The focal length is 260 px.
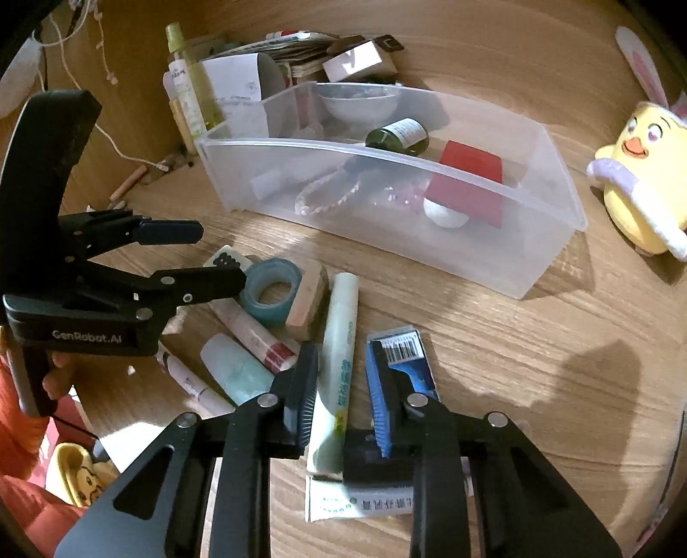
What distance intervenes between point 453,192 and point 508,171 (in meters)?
0.17

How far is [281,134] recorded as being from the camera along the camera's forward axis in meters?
0.24

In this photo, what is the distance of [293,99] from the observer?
229 mm

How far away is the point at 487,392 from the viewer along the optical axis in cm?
11.6

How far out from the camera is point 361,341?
0.14 metres

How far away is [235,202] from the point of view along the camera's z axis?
21.6 centimetres

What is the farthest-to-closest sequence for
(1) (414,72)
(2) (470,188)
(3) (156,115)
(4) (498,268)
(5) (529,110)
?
1. (3) (156,115)
2. (1) (414,72)
3. (5) (529,110)
4. (4) (498,268)
5. (2) (470,188)

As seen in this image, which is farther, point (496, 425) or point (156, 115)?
point (156, 115)

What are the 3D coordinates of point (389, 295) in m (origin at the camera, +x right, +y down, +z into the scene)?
(0.031, 0.006, 0.158)

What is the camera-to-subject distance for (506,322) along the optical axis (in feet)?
0.45

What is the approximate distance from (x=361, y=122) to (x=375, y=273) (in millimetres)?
197

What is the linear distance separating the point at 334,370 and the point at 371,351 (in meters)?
0.02

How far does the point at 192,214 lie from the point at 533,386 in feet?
1.03

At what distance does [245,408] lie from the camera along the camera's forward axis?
0.226 ft

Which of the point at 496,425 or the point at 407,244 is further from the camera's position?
the point at 407,244

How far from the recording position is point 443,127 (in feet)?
0.70

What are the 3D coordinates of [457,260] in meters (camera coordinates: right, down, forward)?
(0.072, -0.015, 0.149)

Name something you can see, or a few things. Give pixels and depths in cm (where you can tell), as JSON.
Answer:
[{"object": "pale green tube", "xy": [339, 361], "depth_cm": 11.9}, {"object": "clear plastic bin", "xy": [554, 176]}, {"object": "teal tape roll", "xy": [271, 291], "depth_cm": 16.7}, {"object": "blue packet", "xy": [408, 361], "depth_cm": 12.6}, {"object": "cable", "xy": [125, 155]}, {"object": "yellow bunny plush", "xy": [640, 172]}]
